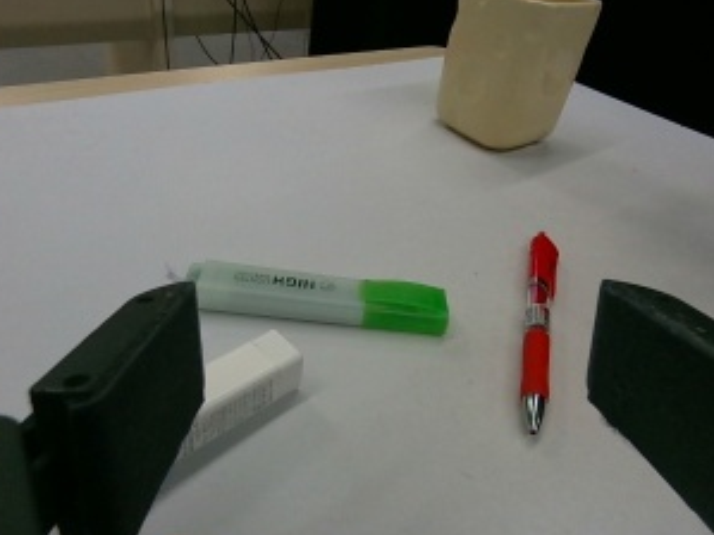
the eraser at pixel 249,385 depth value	0.185 m.
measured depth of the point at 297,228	0.298 m.
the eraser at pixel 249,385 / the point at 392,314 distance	0.077 m.
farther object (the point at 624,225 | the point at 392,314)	The point at 624,225.
